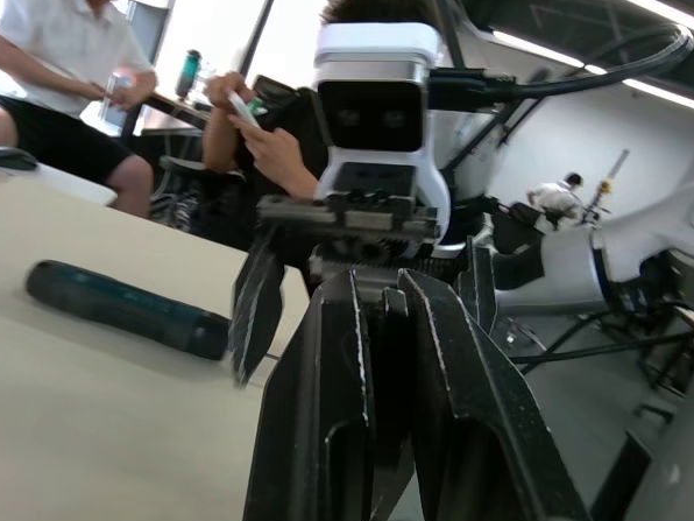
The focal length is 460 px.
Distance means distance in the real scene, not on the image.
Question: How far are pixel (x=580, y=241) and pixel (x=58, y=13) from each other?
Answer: About 169.8 centimeters apart.

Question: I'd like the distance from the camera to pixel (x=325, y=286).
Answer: 7.9 centimeters, roughly.

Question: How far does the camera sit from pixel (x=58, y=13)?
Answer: Pixel (x=58, y=13) sits about 140.8 centimeters away.

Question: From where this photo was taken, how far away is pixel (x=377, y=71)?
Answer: Around 16.6 centimeters.

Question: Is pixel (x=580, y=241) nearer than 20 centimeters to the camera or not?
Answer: No.

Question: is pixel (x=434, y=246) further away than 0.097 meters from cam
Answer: Yes.

